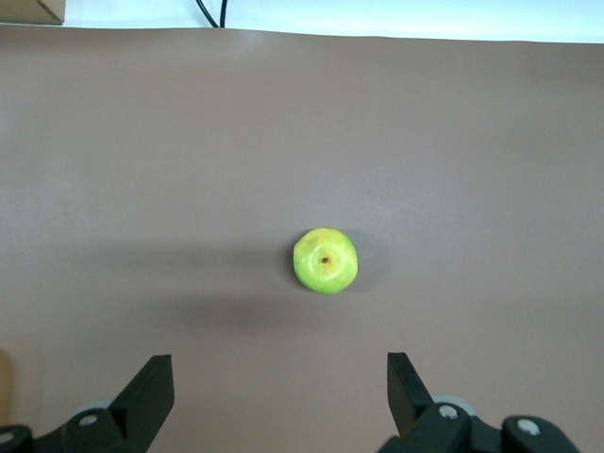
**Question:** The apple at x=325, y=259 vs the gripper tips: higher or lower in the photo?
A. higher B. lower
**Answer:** A. higher

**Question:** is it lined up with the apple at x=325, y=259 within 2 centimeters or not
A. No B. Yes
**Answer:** A. No

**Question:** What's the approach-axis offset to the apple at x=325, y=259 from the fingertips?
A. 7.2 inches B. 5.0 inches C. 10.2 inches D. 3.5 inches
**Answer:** C. 10.2 inches

